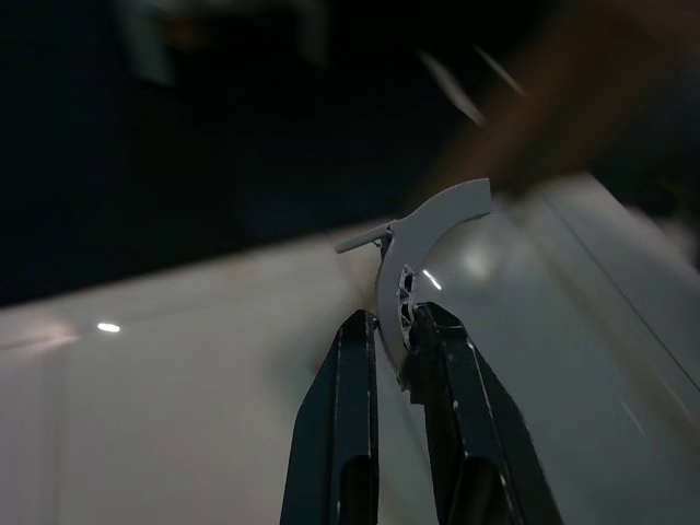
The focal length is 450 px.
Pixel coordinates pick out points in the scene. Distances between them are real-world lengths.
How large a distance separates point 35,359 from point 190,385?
11.85 inches

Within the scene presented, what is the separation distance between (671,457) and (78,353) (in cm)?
111.8

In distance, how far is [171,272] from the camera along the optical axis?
959 mm

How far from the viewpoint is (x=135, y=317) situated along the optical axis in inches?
35.05

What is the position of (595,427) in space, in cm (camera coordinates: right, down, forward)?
(45.1, 31.4, 82.4)

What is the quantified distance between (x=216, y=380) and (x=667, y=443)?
2.775 ft

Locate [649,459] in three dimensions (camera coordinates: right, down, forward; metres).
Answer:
(0.535, 0.365, 0.801)

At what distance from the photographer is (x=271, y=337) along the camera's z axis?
883 millimetres

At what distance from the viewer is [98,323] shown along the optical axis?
87.8cm

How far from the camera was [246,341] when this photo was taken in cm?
87.3

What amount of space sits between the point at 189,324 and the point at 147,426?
0.199 metres

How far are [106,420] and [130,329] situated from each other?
17.1 cm

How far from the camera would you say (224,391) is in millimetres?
817

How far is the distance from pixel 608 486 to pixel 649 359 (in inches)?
11.37

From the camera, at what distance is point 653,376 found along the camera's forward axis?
89.3cm

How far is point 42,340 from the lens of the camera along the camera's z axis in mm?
851

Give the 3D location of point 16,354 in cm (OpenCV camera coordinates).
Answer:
(-63.5, 18.2, 83.4)

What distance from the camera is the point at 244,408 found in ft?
2.632
